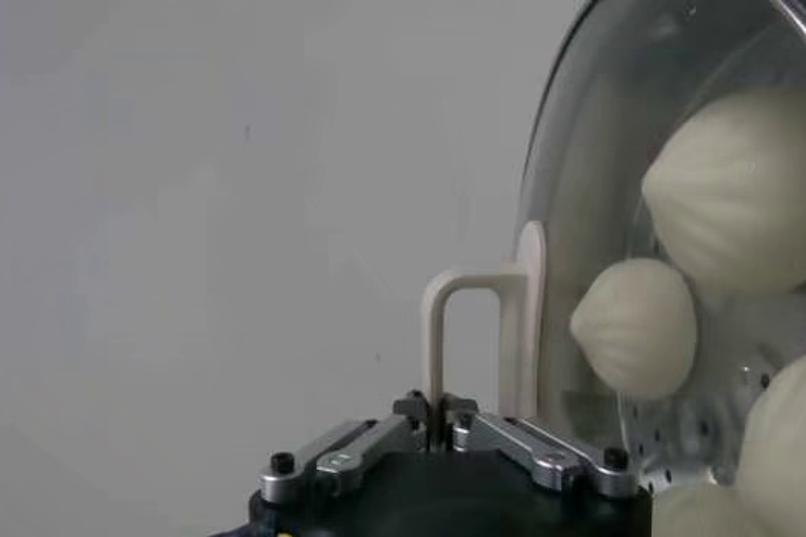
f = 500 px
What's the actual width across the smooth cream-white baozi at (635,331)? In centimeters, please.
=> 6.0
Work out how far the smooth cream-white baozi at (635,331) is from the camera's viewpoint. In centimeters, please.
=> 25.8
